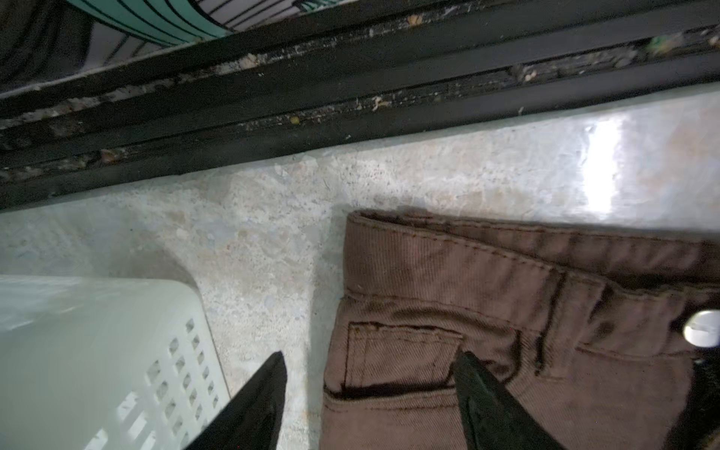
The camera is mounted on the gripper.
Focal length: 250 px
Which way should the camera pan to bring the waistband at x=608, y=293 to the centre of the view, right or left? right
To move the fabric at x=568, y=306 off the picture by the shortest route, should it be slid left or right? right
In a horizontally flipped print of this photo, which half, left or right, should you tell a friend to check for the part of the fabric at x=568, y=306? left
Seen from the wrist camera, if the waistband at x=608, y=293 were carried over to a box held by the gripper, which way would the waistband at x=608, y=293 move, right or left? left
